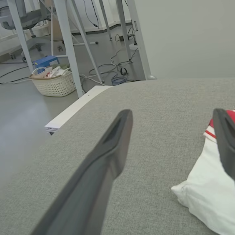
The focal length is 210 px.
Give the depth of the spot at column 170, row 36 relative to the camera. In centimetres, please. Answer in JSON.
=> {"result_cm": 66.2}
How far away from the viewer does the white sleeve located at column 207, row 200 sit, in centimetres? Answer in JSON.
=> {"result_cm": 19.2}
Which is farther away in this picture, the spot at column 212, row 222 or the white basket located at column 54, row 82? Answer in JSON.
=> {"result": "white basket located at column 54, row 82"}
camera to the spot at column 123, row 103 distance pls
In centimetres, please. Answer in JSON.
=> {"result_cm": 43.9}
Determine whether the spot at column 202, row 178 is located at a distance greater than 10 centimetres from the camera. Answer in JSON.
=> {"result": true}
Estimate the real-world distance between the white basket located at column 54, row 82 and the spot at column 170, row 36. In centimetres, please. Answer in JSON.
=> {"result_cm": 98.8}
